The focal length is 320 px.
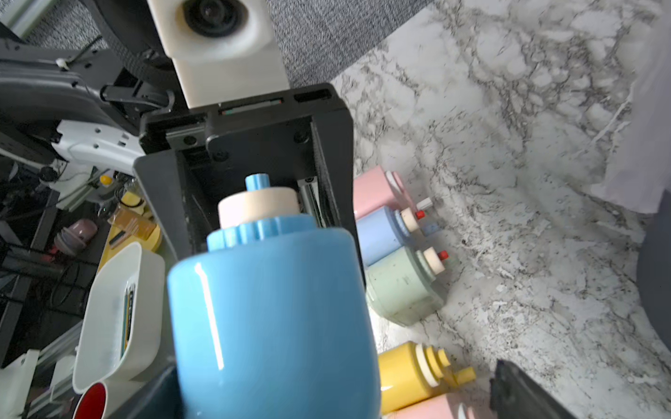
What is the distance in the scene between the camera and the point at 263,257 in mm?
76

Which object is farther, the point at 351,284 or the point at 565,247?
the point at 565,247

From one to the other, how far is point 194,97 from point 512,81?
45.4 cm

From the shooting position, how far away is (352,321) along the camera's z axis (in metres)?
0.084

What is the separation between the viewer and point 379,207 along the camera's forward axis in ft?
1.258

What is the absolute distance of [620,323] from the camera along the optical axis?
0.283 metres

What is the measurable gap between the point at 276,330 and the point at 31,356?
3.414 ft

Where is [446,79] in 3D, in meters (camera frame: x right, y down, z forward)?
(0.178, -0.195, 0.498)

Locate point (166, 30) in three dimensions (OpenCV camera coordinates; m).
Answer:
(-0.048, -0.048, 0.090)

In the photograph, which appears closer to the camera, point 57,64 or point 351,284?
point 351,284

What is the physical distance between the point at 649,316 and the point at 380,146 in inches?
14.36

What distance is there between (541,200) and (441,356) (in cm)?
20.6

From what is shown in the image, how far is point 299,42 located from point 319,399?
27.63 inches

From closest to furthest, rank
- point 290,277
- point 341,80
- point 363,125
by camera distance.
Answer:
1. point 290,277
2. point 363,125
3. point 341,80

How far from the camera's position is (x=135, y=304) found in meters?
0.586

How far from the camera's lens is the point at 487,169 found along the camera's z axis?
1.325 feet

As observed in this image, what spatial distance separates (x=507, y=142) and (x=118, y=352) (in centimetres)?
78.1

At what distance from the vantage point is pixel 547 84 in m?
0.407

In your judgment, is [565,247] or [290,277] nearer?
[290,277]

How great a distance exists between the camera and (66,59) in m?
0.272

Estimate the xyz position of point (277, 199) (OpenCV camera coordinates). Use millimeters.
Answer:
(-17, -3, 92)

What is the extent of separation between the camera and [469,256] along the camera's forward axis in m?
0.374

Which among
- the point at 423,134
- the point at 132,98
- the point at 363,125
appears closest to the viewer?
the point at 132,98
